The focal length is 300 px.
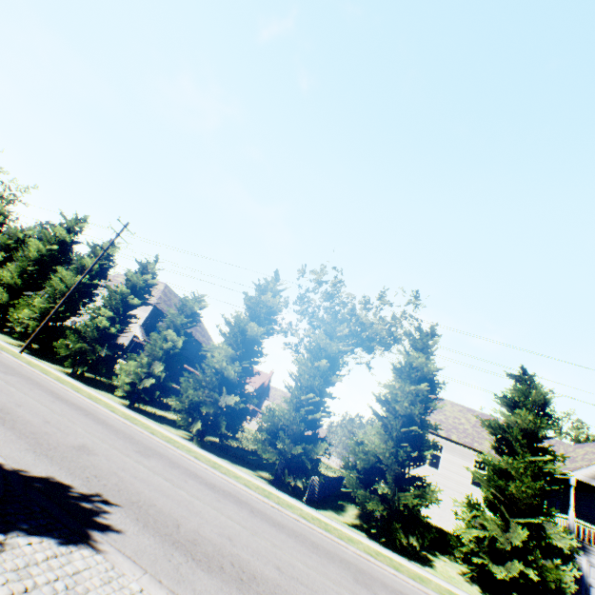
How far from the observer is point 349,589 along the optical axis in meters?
7.48

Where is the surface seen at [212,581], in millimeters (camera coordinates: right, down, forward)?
(-1412, 4739, 5105)

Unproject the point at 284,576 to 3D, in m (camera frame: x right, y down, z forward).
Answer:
(-0.28, 5.95, 6.52)

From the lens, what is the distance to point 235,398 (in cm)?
1800

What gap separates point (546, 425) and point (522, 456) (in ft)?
7.02

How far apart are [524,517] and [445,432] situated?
11.0m

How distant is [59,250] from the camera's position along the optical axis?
1121 inches

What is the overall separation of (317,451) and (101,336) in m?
17.9

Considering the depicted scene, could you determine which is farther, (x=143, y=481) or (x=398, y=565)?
(x=398, y=565)

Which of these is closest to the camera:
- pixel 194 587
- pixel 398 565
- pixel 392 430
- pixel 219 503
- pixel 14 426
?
pixel 194 587

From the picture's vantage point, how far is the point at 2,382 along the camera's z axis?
1151 cm

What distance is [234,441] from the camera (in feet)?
74.9

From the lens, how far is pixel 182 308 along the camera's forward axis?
73.8 ft

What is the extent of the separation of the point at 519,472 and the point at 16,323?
113ft

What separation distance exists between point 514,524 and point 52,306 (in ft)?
107

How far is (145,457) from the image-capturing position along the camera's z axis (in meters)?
10.5

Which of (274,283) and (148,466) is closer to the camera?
(148,466)

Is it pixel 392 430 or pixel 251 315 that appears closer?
pixel 392 430

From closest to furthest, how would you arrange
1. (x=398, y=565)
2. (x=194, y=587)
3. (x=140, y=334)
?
(x=194, y=587)
(x=398, y=565)
(x=140, y=334)

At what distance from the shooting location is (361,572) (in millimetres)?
9144

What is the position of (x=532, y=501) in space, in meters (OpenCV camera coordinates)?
(10.54, 9.17, 13.66)

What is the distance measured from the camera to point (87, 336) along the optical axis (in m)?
22.5

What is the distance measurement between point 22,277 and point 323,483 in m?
29.9
